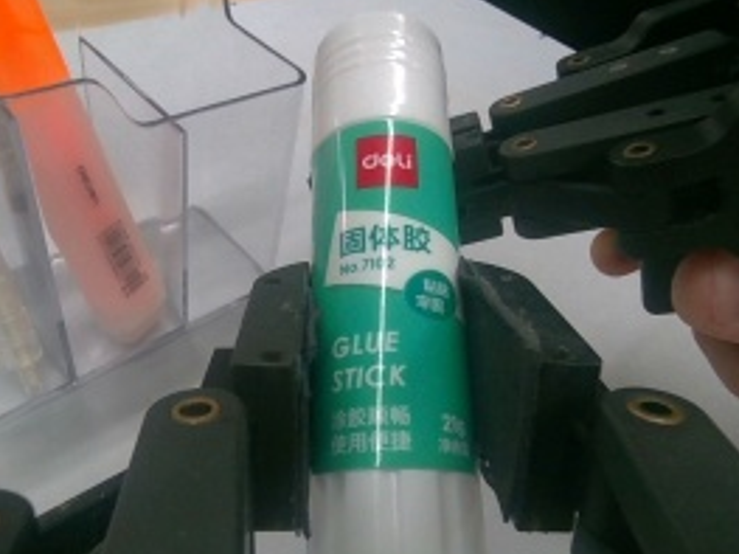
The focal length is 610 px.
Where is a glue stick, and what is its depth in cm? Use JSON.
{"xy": [394, 482], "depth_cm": 7.5}
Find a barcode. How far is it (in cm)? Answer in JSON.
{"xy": [113, 237], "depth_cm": 16.4}
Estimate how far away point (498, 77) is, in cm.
40.0
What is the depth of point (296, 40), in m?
0.39
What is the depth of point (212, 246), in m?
0.20
